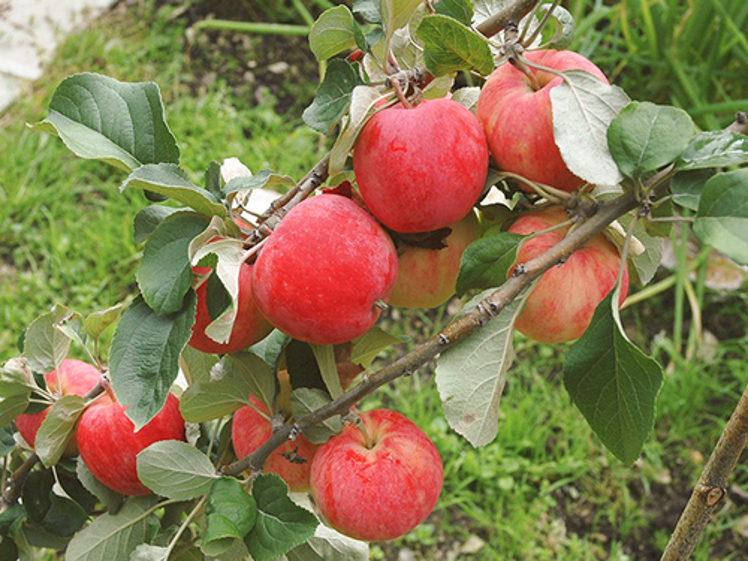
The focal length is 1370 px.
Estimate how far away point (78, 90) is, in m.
0.70
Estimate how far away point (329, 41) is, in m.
0.68
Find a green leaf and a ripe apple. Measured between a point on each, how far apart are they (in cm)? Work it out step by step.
Green leaf: at (614, 383), depth ≈ 64.0 cm
Ripe apple: at (325, 271), depth ≈ 63.7 cm
Offset in the image plane ≈ 14.5 cm
Depth offset = 64.0 − 63.7 = 0.3 cm
Straight-line distance = √(offset in the image plane² + depth offset²) = √(14.5² + 0.3²) = 14.5 cm
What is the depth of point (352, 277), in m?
0.64
